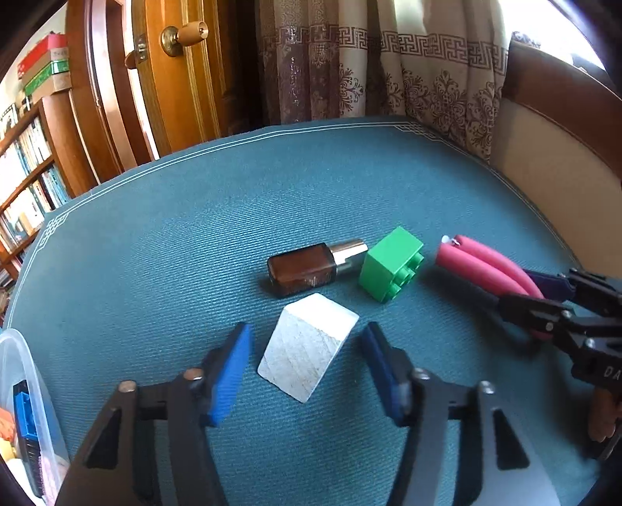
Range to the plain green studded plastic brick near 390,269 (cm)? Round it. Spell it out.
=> eleven centimetres
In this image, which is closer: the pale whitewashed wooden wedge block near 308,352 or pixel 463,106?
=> the pale whitewashed wooden wedge block near 308,352
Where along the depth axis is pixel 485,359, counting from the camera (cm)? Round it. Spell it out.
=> eleven centimetres
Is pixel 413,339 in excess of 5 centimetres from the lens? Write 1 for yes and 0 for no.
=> 1
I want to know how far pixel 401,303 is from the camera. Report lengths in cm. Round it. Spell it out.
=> fourteen centimetres
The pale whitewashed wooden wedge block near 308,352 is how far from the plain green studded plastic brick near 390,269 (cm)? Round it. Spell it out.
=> six centimetres
